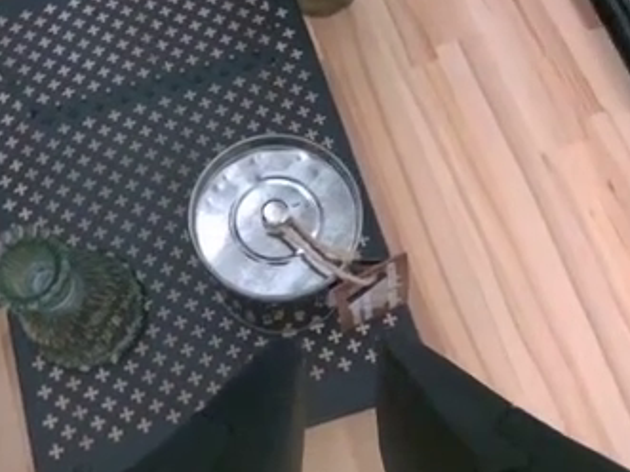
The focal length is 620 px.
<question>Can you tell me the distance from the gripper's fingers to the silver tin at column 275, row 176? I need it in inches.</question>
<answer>about 6.8 in</answer>
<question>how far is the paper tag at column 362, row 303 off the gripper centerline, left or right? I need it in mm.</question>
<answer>right: 24 mm</answer>
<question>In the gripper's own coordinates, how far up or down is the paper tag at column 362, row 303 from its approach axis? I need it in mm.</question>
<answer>down: 62 mm</answer>
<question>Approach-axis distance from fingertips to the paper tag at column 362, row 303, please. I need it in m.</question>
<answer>about 0.150 m</answer>
